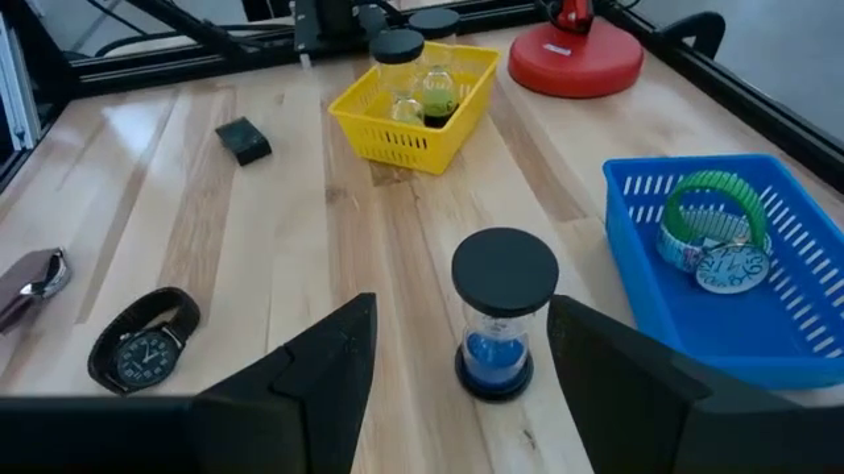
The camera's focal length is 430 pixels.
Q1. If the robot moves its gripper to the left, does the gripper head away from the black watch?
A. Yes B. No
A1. B

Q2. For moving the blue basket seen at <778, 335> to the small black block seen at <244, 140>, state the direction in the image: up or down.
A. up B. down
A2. A

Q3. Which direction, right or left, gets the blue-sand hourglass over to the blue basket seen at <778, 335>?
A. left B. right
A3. B

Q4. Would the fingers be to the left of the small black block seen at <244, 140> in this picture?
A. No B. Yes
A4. A

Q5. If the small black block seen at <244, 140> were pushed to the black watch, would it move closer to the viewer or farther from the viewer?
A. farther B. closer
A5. B

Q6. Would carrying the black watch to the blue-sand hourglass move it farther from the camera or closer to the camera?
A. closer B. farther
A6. A

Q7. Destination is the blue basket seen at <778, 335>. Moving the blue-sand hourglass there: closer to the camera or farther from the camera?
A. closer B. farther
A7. B

